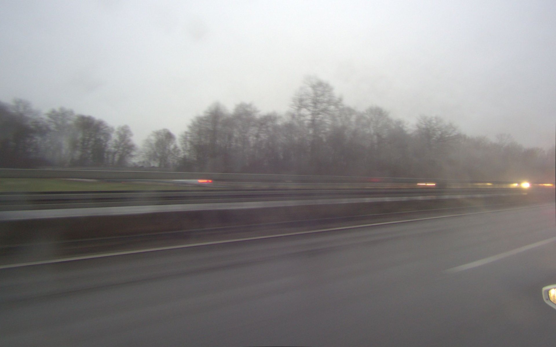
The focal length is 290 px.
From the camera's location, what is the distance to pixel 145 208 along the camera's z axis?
7.45m

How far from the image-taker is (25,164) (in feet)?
19.9

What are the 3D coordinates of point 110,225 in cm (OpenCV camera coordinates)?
(-382, 108, 640)

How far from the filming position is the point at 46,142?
6221 mm

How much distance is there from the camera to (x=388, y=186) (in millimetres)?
13576

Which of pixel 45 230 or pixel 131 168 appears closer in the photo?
pixel 45 230

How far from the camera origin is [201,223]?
7.35 meters

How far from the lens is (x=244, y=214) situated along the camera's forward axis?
26.6ft

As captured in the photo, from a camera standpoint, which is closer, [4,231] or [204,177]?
[4,231]

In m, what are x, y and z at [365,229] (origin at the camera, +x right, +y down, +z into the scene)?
(2.39, 1.45, 8.00)

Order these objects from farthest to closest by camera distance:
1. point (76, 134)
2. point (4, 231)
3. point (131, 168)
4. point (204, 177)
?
point (204, 177), point (131, 168), point (76, 134), point (4, 231)

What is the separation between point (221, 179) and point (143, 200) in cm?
214

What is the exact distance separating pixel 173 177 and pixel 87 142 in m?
2.09

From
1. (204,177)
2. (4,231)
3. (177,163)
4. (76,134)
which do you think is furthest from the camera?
(204,177)

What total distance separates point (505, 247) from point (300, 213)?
512 cm

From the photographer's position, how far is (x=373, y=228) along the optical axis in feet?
26.2

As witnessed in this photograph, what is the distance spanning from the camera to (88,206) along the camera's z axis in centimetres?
661

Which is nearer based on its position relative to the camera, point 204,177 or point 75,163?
point 75,163

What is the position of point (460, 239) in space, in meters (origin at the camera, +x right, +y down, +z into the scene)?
(4.34, 1.48, 6.84)

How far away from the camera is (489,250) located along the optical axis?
229 inches

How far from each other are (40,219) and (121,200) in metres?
1.64

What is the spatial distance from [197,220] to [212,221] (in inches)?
15.0

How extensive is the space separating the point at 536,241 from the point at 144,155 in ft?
32.6
